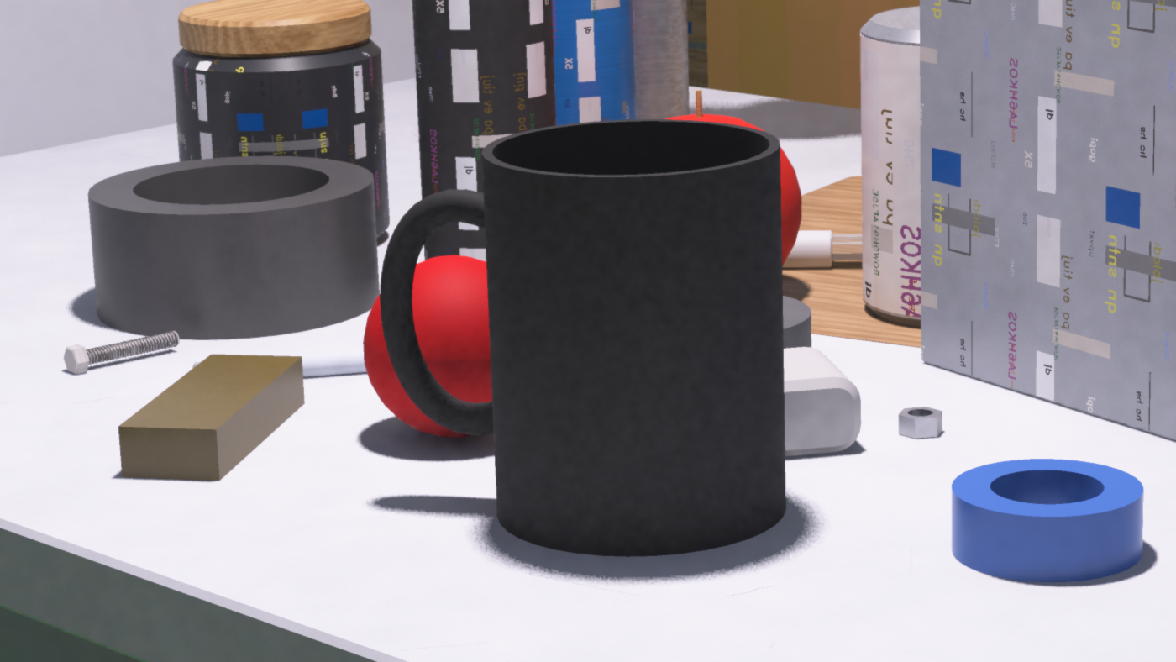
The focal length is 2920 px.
Query: Is the nut near column 920, row 422 less than 150 cm out from the lens? Yes or no?
Result: Yes
Query: i need the depth for the bolt near column 118, row 350
Report lengths in centimetres.
Result: 106.1 cm
Query: From where this photo was taken, how far away is the block near column 212, row 417 in centimetres?
Result: 92.9 cm
Query: Looking at this photo, what's the depth of the spot at column 869, row 75 in centimetres?
Result: 106.6 cm
Query: How far into the scene is the spot at column 1099, row 247, counting from the camera in centimetres?
Result: 94.2 cm
Query: Tell me the distance between the camera and the spot at column 468, row 96. Report lengths in centimetres.
Result: 109.6 cm
Query: Quick one: the spot at column 77, row 234 nearer the lens than the spot at column 845, row 470? Yes or no?
Result: No
